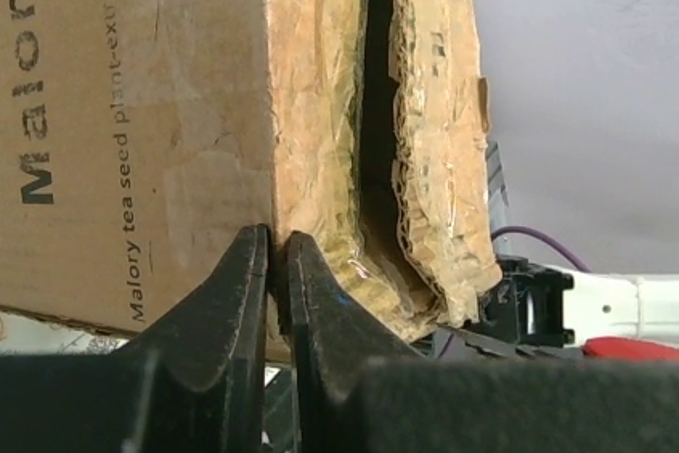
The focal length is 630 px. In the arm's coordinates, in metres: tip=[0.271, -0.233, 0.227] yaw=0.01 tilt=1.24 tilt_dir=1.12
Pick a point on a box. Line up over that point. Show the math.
Box: at (188, 26)
Where the gripper would land: (58, 245)
Gap right in the image ≈ -0.021 m (measured parallel to the ground, though from here the point appears right of the landing spot)
Gap up in the image ≈ 0.049 m
Image right, in the arm's axes = (cos(yaw), sin(yaw)) = (cos(0.01), sin(0.01)) = (1.000, 0.010)
Image up, in the arm's axes = (-sin(yaw), cos(yaw)) = (-0.010, 1.000)
Move = gap right · image right + gap up · image up = -0.021 · (1.000, 0.010) + 0.049 · (-0.010, 1.000) = (-0.021, 0.049) m
New position = tip + move = (0.271, -0.233) + (-0.021, 0.049) = (0.250, -0.184) m
Distance to move = √((-0.021)² + 0.049²) = 0.053 m
Lined up already (within 0.02 m)? 0.053 ≥ 0.02, so no
